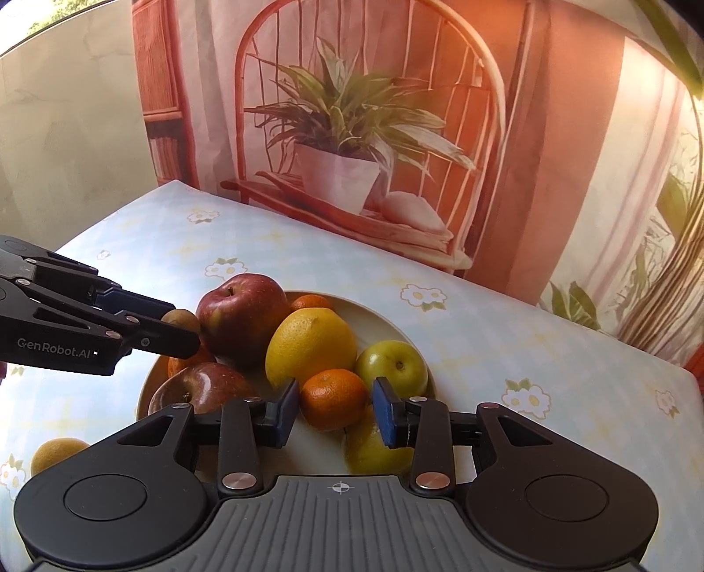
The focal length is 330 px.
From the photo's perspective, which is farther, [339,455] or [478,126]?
[478,126]

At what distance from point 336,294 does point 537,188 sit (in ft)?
0.87

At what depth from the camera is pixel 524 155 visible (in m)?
0.30

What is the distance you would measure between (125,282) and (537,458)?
38.6 cm

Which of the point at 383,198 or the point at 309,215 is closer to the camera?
the point at 383,198

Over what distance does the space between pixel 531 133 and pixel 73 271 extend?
1.400 ft

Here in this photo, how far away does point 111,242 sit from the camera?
373 mm

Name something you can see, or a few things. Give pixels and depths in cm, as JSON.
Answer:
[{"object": "green apple", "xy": [392, 368], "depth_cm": 19.1}, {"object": "tablecloth", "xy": [506, 343], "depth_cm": 26.8}, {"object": "yellow citrus", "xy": [310, 346], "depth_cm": 18.6}, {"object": "yellow-green fruit", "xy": [374, 449], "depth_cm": 14.4}]

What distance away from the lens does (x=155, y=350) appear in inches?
6.23

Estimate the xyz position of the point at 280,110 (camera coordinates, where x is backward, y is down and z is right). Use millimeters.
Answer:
(-418, -290, -86)

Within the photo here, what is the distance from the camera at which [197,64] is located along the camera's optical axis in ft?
1.36

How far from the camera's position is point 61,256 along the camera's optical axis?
0.16 metres

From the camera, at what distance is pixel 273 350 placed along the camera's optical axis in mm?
193

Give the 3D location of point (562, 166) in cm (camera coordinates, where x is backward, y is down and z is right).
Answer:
(-28.0, -15.6, 25.0)

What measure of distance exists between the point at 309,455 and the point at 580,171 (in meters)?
0.39

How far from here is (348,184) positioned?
1.438 feet

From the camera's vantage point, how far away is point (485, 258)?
1.341 feet

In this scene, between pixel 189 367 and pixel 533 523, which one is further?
pixel 189 367
